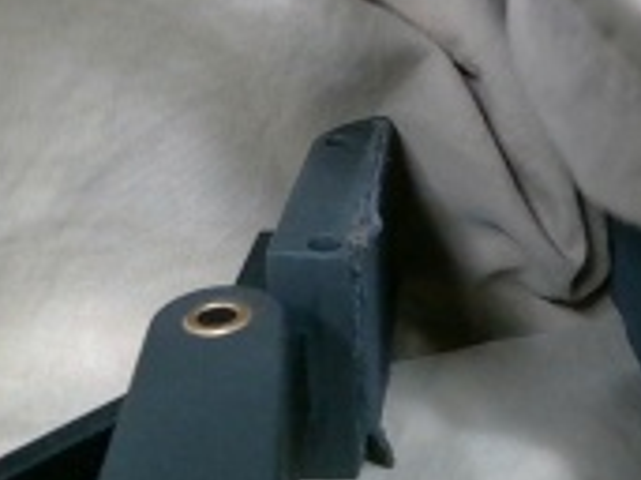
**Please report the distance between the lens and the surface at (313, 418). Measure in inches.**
3.3 inches

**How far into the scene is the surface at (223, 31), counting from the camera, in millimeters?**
119 millimeters

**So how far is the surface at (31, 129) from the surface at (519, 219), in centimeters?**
7.2 centimeters

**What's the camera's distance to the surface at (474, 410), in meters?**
0.106 meters

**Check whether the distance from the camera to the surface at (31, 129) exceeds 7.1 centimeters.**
Yep

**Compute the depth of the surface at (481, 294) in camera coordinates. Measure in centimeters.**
12.2 centimeters

